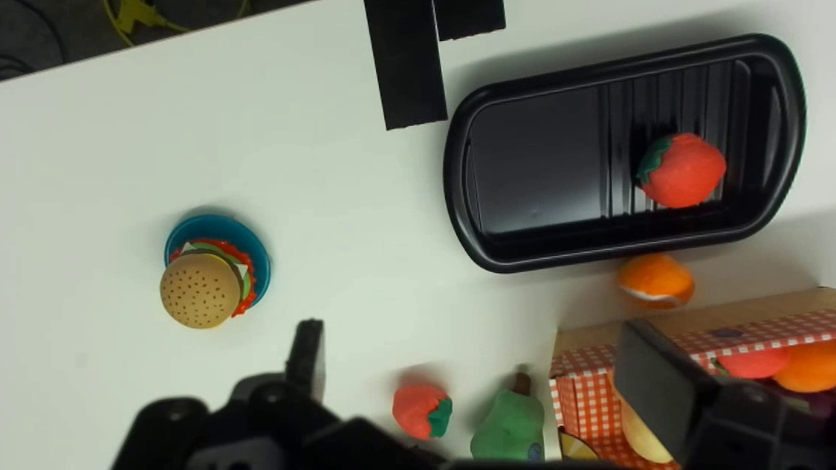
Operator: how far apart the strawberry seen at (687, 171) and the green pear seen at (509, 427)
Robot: Around 261 millimetres
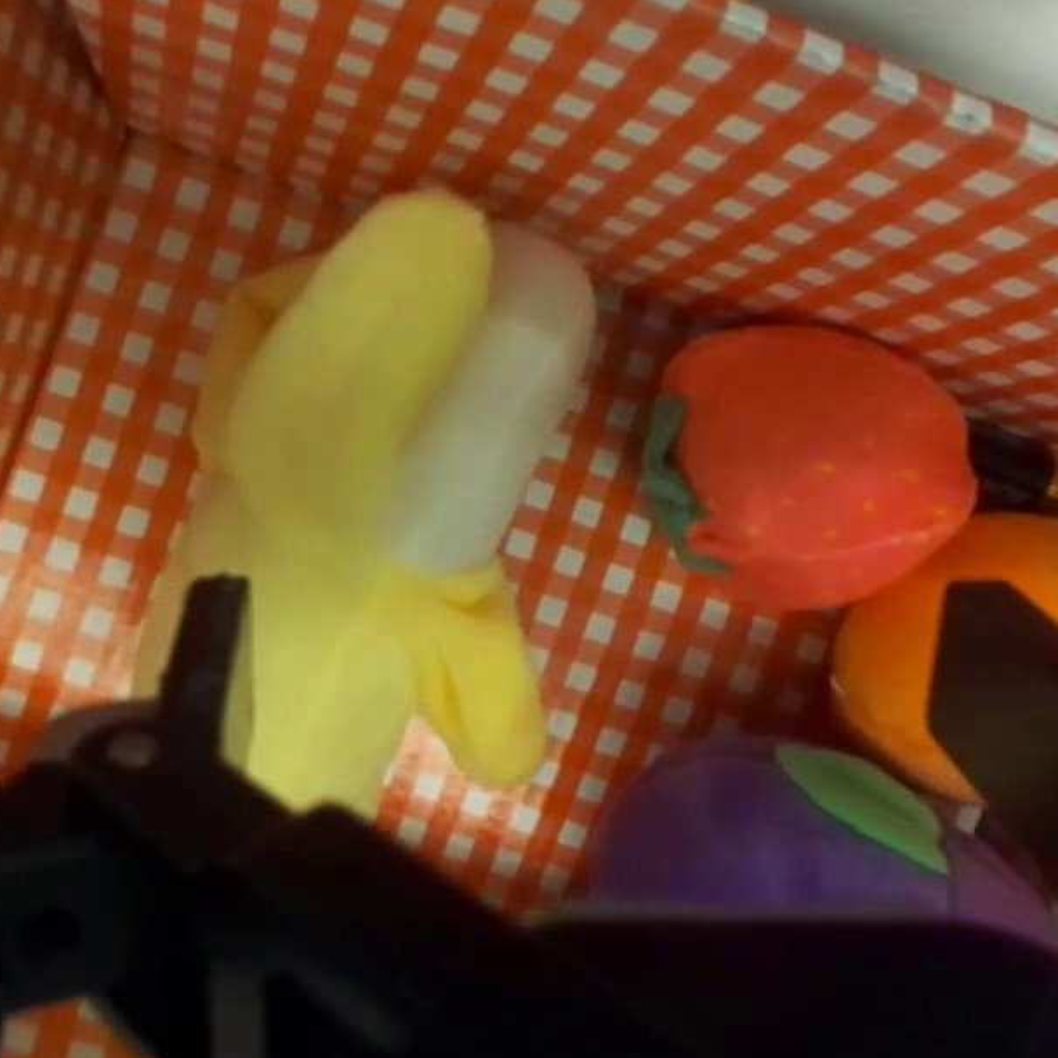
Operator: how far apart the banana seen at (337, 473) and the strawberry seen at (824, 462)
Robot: Around 83 millimetres
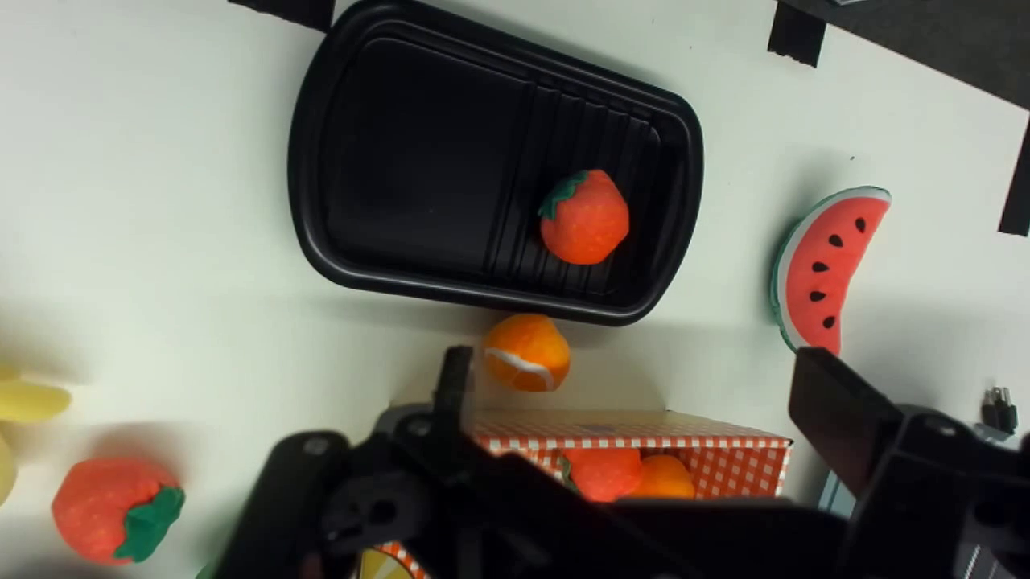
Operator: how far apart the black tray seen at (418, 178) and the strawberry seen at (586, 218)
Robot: Around 100 millimetres
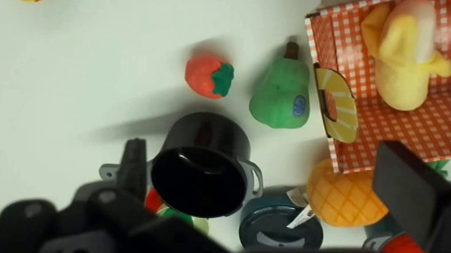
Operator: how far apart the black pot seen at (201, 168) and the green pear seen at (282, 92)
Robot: Around 178 millimetres
